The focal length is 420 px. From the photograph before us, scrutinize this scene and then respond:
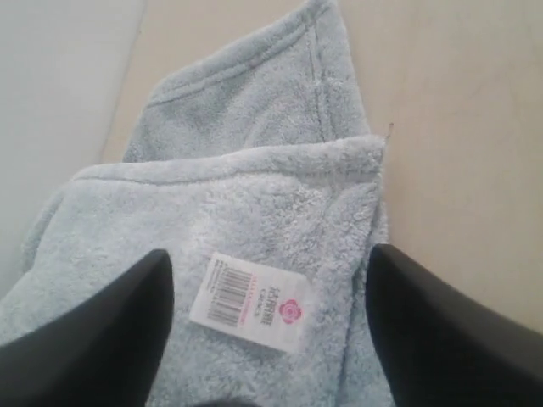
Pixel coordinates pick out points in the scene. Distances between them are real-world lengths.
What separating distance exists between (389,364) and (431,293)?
0.090 feet

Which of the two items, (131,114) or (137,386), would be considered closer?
(137,386)

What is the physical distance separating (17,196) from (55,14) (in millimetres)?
129

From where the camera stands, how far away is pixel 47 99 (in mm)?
299

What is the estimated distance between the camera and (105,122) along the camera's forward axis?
34.0cm

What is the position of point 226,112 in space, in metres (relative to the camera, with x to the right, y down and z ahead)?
(-0.026, -0.045, 0.257)

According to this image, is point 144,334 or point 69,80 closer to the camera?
point 144,334

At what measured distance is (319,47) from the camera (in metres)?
0.222

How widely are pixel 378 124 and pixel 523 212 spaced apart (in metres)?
0.070

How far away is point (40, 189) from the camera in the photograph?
1.004 feet

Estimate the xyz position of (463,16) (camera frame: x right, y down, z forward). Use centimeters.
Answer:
(8.6, -7.4, 18.6)

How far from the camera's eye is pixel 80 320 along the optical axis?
7.6cm

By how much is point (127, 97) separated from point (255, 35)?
0.134m

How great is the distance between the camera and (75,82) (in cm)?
31.4

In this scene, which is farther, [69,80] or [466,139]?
[69,80]

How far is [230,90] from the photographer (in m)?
0.260

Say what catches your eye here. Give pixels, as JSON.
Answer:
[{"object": "towel", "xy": [255, 187]}]

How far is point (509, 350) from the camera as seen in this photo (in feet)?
0.215
